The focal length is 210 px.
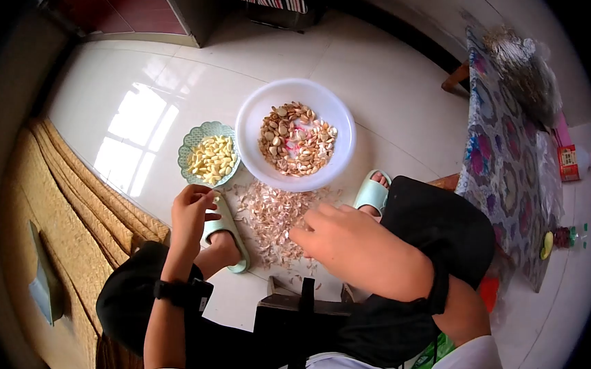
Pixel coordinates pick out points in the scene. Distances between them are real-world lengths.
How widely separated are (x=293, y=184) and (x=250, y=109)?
0.25m

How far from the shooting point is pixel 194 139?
2.029ft

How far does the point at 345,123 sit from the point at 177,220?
0.51m

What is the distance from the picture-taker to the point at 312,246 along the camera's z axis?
0.19 m

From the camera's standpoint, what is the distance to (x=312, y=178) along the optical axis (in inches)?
24.34

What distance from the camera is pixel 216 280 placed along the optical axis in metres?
0.60

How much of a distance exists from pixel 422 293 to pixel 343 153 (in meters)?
0.49

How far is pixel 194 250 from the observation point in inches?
9.88

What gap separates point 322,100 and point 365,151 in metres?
0.21

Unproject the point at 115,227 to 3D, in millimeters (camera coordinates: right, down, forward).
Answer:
(-613, 134, 512)

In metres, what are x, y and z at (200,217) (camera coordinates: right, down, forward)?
(-0.132, 0.045, 0.270)

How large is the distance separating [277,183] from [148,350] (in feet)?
1.71

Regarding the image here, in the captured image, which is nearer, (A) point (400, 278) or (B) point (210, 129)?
(A) point (400, 278)

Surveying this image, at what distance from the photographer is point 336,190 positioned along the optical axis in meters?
0.65

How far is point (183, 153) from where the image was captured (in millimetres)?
601

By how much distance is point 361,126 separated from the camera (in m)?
0.67

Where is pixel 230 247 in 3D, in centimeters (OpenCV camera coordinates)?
(-18.0, 17.3, 54.3)

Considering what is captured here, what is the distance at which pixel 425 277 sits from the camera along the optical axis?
0.481 feet

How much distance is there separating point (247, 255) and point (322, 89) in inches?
21.00

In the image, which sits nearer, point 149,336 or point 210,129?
point 149,336
